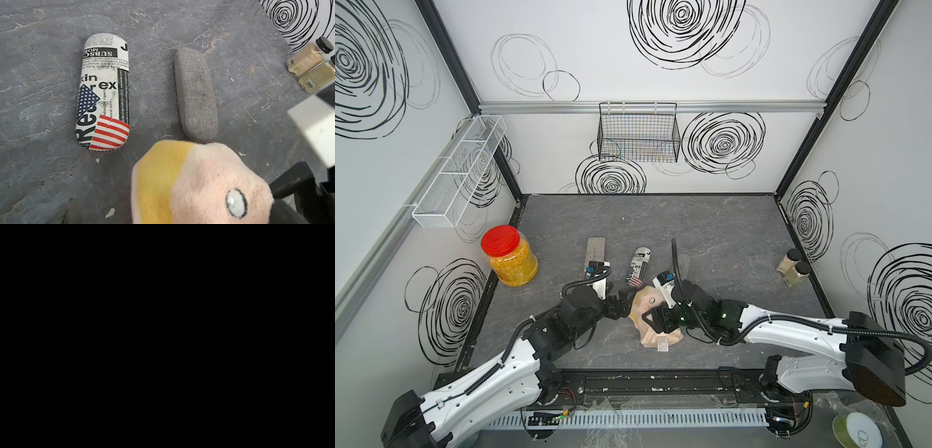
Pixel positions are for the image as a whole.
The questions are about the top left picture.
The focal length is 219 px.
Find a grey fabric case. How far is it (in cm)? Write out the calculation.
Position in the image: (196, 94)
Endpoints: (176, 98), (214, 92)
Size in the image = √((214 - 176)² + (98 - 92)²) = 38 px
Real size ≈ 6.3 cm
Depth = focal length · real size / size in the image = 219 · 6.3 / 38 = 36.3 cm
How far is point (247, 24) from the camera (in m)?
0.628
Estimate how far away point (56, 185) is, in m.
0.224
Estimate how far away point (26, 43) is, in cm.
28.7
